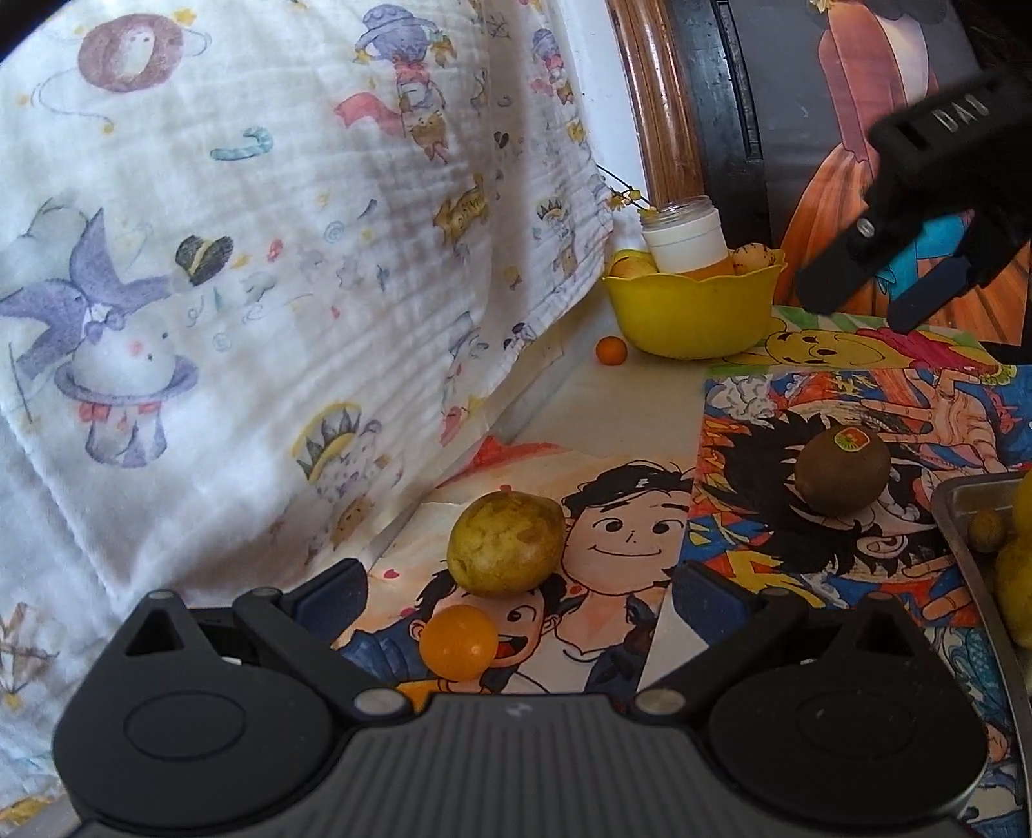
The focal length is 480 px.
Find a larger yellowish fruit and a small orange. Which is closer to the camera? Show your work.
Larger yellowish fruit: at (507, 539), depth: about 21.5 cm
Small orange: at (460, 638), depth: about 19.0 cm
Compare the depths: 19.0 < 21.5
Closer: small orange
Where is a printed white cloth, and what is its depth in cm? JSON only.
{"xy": [288, 234], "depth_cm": 12.8}
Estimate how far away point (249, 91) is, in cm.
10.2
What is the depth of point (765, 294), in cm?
41.1
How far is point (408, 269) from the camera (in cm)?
18.2
